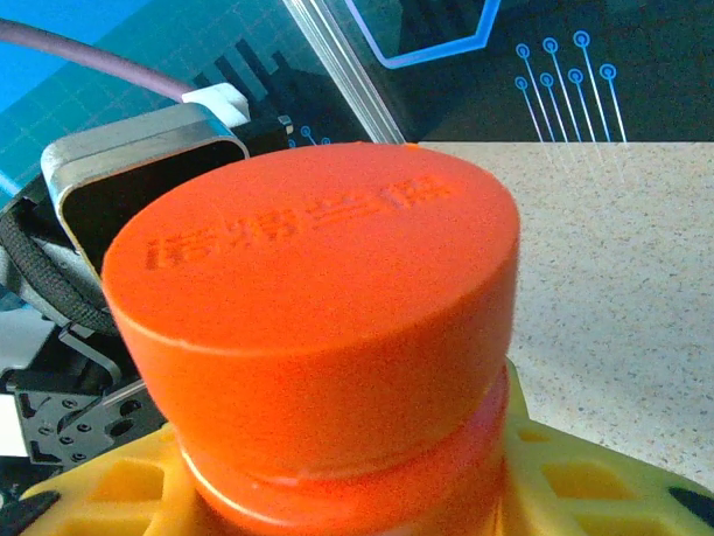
The estimated depth of the spot at column 231, row 5 from the camera is 68.1 cm.
From the viewpoint of this photo, the spot at column 102, row 260 is 10.1 cm away.
The 3D distance between the spot at column 118, row 180 and the cap at column 317, row 290 comes to 6.6 cm.
Relative to the camera, the cap at column 317, row 290 sits at a depth of 4.9 cm.
The spot at column 118, row 180 lies at roughly 9.3 cm from the camera.
From the viewpoint, the spot at column 147, row 11 is farther than the spot at column 67, row 208 by approximately 53.8 cm.
From the camera's viewpoint, the farther of the spot at column 427, row 14 and the spot at column 205, row 76 is the spot at column 205, row 76.
